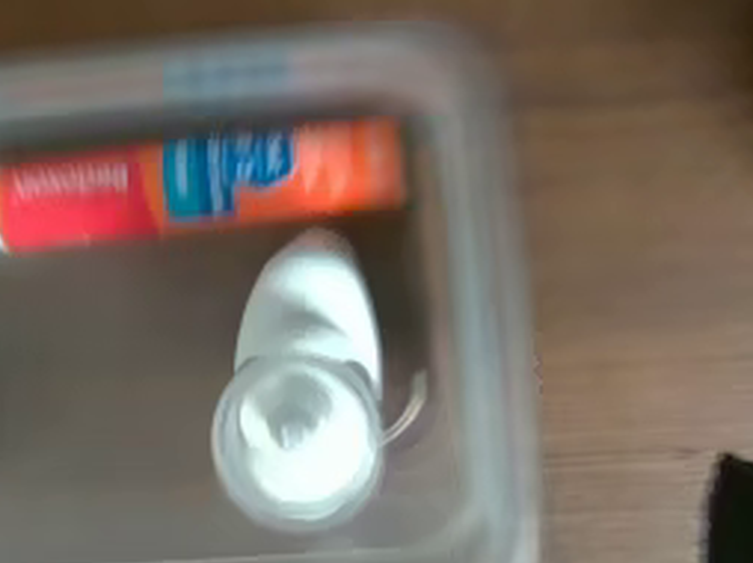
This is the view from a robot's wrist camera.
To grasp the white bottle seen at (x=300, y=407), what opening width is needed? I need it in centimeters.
3 centimeters
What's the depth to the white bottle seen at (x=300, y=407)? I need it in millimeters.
193 millimeters
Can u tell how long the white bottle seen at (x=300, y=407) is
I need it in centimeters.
6 centimeters
